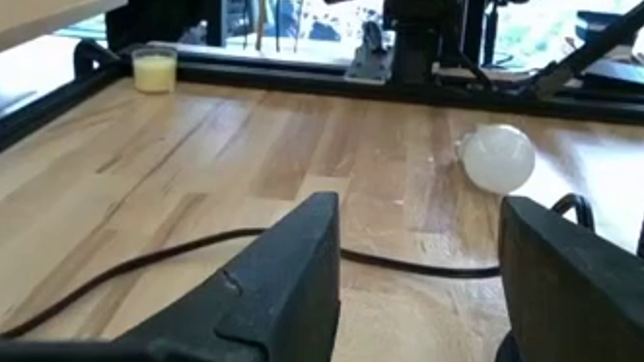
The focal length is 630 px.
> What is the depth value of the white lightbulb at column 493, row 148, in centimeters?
Roughly 54.3 centimeters.
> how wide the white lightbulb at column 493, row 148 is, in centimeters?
It measures about 6.3 centimeters.
